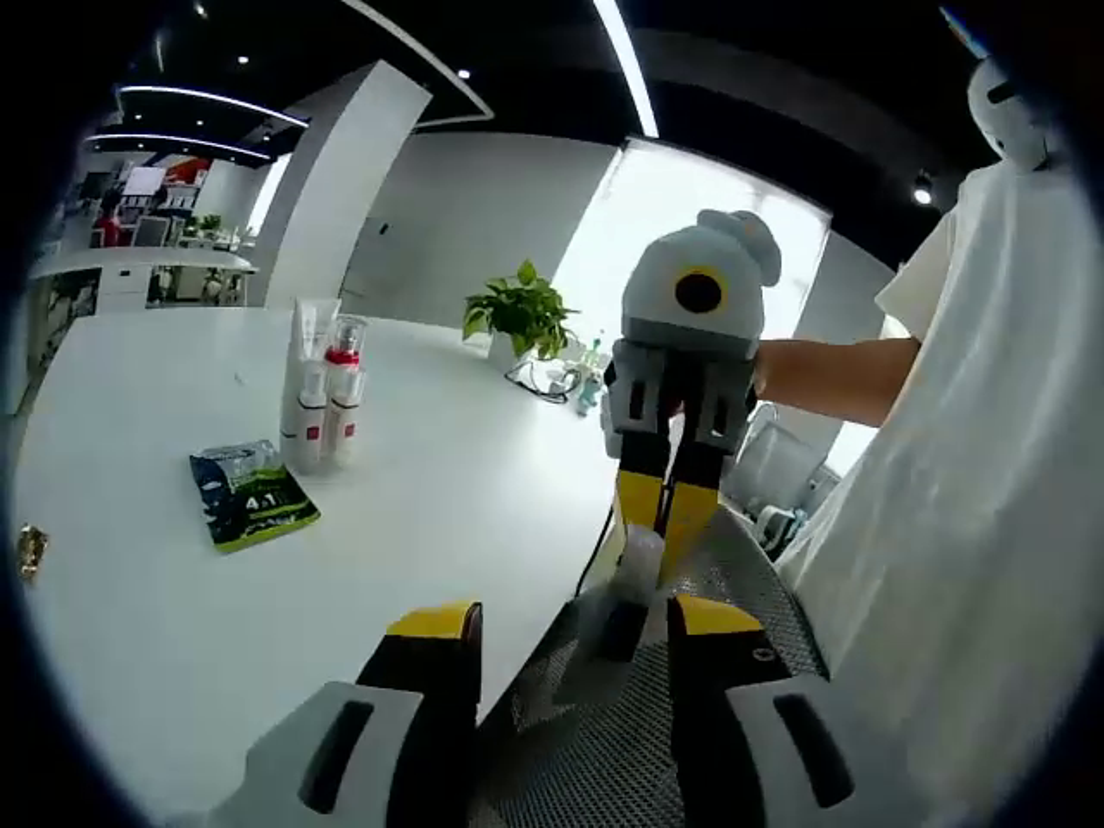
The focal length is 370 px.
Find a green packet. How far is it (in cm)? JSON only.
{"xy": [263, 482], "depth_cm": 26.6}
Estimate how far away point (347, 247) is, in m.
2.14
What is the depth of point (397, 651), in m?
0.07
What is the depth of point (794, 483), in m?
1.65
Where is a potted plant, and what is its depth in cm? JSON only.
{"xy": [523, 311], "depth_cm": 110.9}
